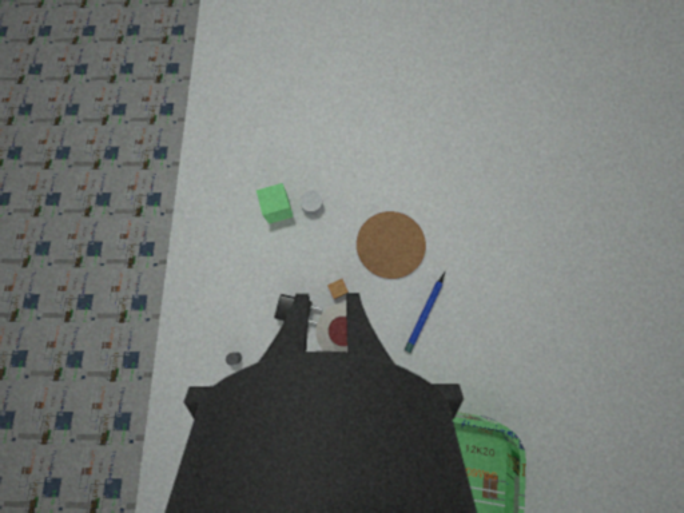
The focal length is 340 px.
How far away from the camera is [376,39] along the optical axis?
0.57 metres

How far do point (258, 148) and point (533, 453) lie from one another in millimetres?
575

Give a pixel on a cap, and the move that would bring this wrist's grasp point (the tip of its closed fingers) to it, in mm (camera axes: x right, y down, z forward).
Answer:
(233, 358), offset (-137, 117, 299)

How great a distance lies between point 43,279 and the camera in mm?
1377

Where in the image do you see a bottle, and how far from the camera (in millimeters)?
(334,329), 334 millimeters

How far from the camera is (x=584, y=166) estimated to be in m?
0.52

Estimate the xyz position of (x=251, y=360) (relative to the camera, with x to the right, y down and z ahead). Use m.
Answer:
(-0.124, 0.142, 0.462)

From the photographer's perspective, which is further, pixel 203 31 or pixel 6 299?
pixel 6 299

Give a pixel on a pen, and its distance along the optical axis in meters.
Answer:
(424, 314), 0.461 meters

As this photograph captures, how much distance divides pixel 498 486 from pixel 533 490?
0.145 feet

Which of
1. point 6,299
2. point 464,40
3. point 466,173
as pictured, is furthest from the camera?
point 6,299

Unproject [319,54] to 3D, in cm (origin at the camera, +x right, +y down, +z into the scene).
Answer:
(-3.7, -34.3, 57.1)

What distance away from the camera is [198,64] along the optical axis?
57.0 centimetres

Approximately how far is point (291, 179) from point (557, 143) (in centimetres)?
41.9

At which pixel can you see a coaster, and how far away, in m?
(390, 245), 0.490 m

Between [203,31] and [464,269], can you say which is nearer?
[464,269]

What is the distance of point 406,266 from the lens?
1.583ft

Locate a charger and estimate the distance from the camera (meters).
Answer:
[285, 307], 0.451 meters

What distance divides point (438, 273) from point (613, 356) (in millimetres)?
255

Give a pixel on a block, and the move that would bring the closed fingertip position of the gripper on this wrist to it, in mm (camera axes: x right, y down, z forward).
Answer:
(338,289), offset (2, 28, 319)

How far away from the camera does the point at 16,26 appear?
1.67 meters

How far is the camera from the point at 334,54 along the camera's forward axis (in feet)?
1.87

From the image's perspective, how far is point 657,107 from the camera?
537mm
